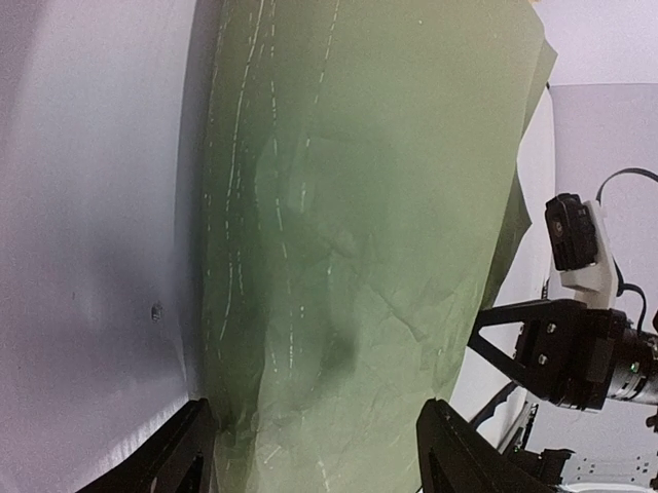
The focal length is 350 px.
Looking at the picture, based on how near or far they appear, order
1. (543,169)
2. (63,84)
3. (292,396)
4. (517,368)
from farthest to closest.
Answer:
(543,169)
(517,368)
(292,396)
(63,84)

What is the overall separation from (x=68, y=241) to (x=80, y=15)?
0.211 ft

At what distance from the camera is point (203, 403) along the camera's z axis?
8.8 cm

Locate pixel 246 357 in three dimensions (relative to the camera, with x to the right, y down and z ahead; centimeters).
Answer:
(-2.4, 3.9, 10.9)

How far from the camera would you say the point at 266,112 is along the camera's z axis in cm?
10.4

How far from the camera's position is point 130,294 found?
0.089 m

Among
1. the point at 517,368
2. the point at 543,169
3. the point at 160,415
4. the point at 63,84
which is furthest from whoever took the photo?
the point at 543,169

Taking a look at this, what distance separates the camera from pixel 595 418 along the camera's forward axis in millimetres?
543

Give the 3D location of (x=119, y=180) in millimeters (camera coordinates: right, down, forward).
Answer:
(-55, -17, 85)

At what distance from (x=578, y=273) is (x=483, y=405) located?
0.787 ft

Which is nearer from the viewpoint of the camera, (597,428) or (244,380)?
(244,380)

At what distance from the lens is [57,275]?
0.243 feet

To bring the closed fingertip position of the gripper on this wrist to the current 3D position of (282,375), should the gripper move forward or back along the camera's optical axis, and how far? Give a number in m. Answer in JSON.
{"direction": "forward", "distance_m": 0.024}

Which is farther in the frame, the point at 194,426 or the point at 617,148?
the point at 617,148

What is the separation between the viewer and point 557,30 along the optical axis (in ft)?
1.464

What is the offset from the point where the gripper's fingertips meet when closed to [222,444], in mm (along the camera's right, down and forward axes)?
(-35, 21, 13)

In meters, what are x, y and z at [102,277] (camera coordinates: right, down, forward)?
(-0.060, 0.010, 0.083)

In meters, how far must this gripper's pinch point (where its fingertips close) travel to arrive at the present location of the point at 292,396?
0.031

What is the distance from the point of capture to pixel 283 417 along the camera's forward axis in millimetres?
121

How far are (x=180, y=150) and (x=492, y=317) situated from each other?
0.203 m

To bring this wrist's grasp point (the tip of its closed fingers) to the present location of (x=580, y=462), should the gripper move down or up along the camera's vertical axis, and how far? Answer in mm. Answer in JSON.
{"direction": "down", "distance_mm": 327}

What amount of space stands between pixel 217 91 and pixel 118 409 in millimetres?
102

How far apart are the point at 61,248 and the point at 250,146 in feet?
0.205

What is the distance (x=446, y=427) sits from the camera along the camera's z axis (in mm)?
75

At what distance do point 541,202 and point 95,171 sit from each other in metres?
0.623

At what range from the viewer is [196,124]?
0.330 ft
